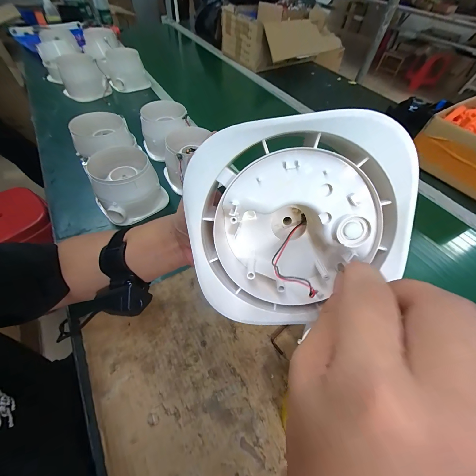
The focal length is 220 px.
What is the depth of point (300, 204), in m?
0.13
